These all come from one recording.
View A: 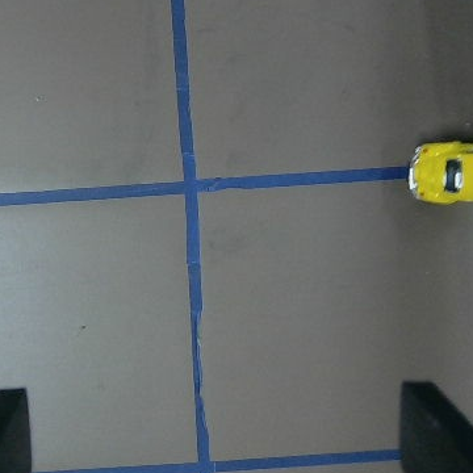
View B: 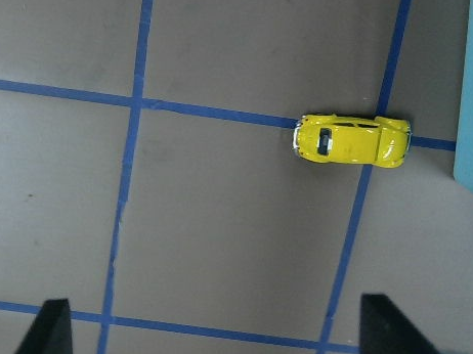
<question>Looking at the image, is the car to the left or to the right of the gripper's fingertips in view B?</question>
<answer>Right</answer>
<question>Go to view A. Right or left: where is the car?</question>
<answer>Right</answer>
